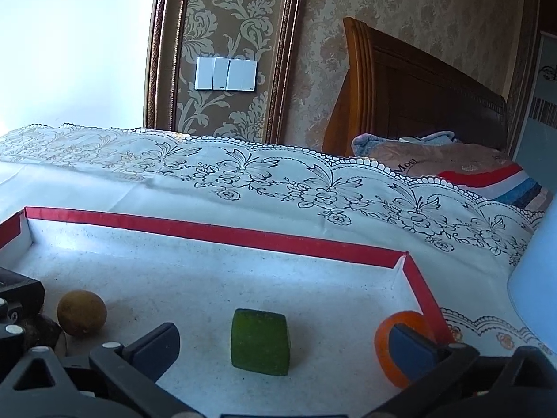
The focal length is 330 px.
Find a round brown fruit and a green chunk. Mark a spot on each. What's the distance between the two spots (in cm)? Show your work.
Round brown fruit: pixel (81, 312), depth ≈ 15.6 cm
Green chunk: pixel (259, 343), depth ≈ 15.5 cm
Offset in the image plane ≈ 10.1 cm
Depth offset = 15.6 - 15.5 = 0.1 cm
Distance = sqrt(offset in the image plane^2 + depth offset^2) = sqrt(10.1^2 + 0.1^2) = 10.1 cm
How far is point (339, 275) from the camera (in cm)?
23.9
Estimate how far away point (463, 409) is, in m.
0.054
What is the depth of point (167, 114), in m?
0.749
